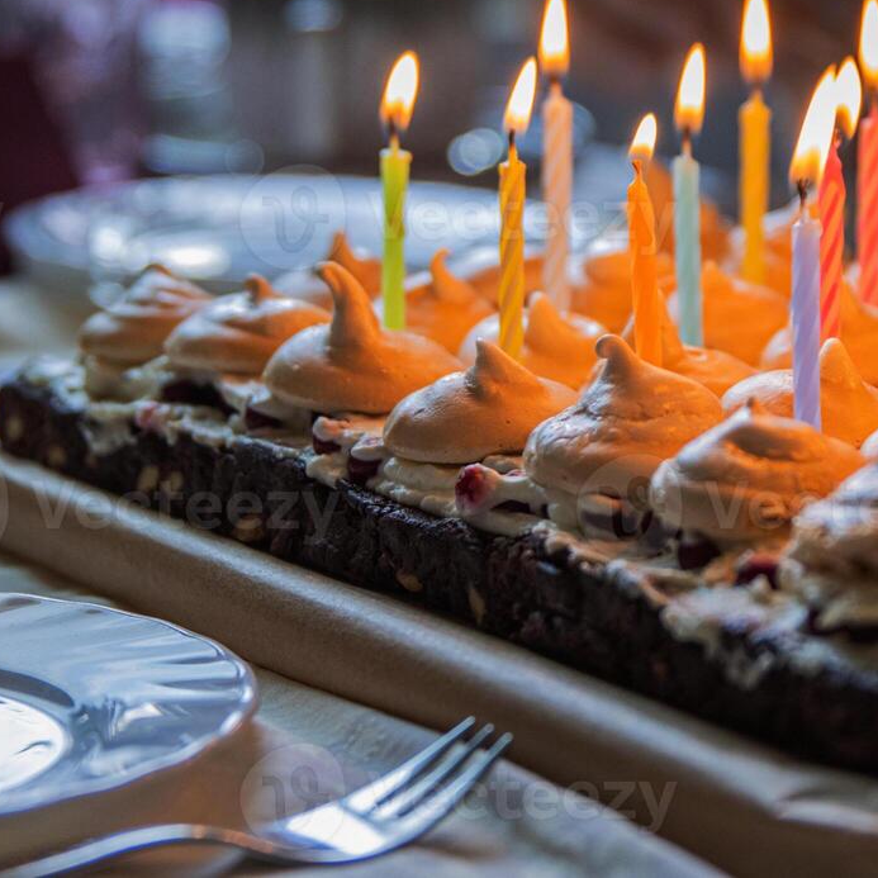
Need to know how long the orange candle @ (x=513, y=216) is before moving on. (Unit: inches)
2.3 in
How long is the pink candle @ (x=807, y=257)? (Unit: inches)
2.5 in
distance from camera to the yellow candle @ (x=757, y=132)? (Unit: inches)
26.3 in
Can you tell how far the pink candle @ (x=807, y=257) is from the camera? (Unit: inches)
21.8 in
